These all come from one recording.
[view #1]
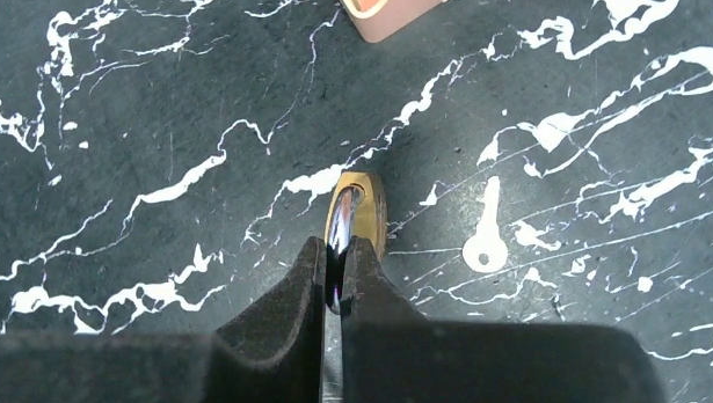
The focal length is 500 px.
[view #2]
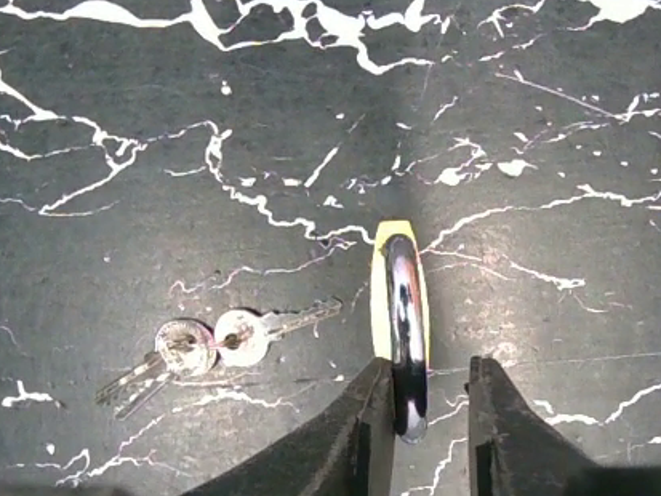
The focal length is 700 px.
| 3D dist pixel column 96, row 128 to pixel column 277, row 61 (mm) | 65 |
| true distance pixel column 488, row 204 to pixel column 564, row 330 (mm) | 52 |
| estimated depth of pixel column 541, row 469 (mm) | 81 |
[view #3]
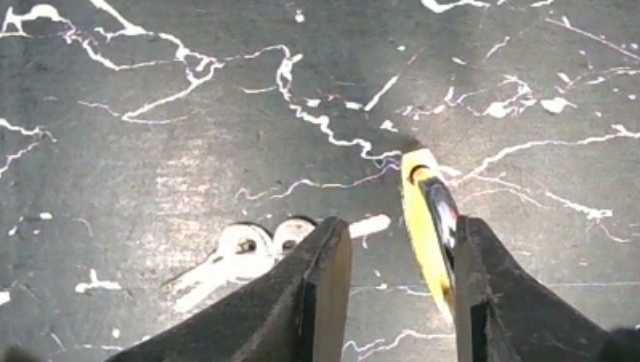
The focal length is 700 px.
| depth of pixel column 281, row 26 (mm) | 262 |
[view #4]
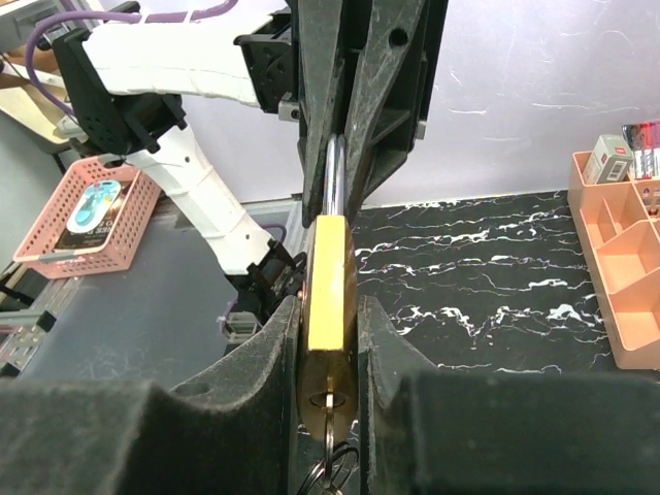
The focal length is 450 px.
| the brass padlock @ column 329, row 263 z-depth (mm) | 122 |
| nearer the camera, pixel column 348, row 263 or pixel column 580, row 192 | pixel column 348, row 263 |
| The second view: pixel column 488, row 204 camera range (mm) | 240 |
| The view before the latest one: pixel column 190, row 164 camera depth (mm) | 270 |
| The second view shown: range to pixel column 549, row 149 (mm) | 238 |
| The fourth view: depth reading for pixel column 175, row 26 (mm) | 375 |
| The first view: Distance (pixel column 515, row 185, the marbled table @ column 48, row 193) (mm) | 229 |
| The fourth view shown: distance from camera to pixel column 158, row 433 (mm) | 42 |
